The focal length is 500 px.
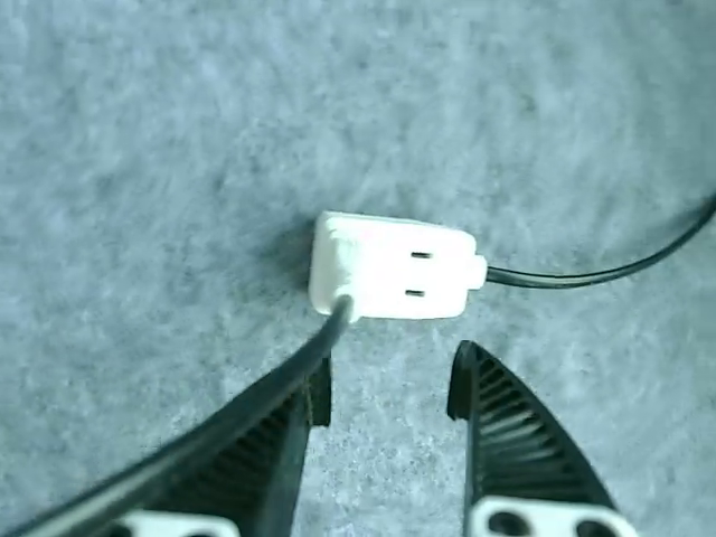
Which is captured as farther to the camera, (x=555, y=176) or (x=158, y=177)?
(x=555, y=176)

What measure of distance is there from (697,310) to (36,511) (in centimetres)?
25.0

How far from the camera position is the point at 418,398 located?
0.179 metres

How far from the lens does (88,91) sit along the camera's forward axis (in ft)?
0.473

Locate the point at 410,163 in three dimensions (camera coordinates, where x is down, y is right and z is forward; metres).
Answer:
(-0.036, 0.013, 0.172)

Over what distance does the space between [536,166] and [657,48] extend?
0.228 feet

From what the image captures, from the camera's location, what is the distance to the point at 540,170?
0.185 meters

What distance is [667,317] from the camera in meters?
0.207

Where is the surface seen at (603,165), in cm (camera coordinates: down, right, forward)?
(-4.0, 8.8, 19.2)

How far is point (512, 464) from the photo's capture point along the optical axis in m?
0.088

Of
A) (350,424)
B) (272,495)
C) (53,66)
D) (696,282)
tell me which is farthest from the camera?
(696,282)

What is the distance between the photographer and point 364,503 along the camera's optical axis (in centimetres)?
17.7

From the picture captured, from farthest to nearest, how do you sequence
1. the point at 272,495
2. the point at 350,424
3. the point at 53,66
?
1. the point at 350,424
2. the point at 53,66
3. the point at 272,495

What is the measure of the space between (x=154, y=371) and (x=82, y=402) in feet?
0.071

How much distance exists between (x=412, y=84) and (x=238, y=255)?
0.081 m

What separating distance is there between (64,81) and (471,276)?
130 millimetres

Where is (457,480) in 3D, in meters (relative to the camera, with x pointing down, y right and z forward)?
(0.078, 0.031, 0.186)

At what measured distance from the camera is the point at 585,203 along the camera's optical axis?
19.2cm

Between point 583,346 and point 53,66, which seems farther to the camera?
point 583,346

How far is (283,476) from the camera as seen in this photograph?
0.299ft

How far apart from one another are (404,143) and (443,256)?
0.046 metres

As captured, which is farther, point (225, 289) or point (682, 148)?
point (682, 148)

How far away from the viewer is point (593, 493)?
0.082 metres
